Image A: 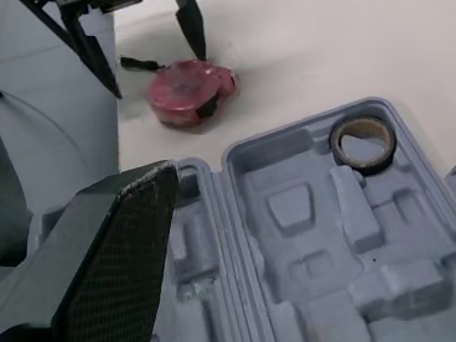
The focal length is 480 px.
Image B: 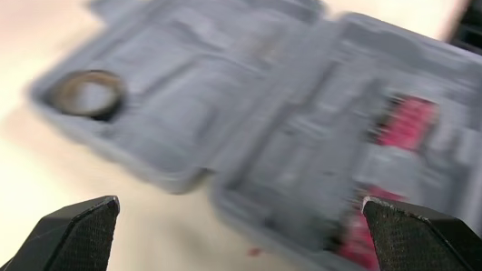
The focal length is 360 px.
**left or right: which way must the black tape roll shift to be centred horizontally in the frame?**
right

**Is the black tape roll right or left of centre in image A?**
right

